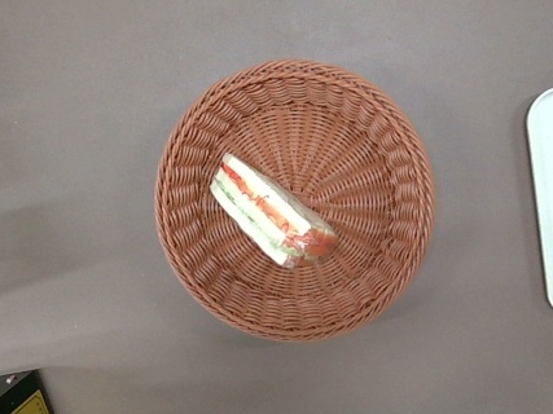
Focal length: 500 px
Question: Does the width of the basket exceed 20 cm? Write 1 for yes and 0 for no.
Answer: 1

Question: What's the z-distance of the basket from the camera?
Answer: 54.1 cm.

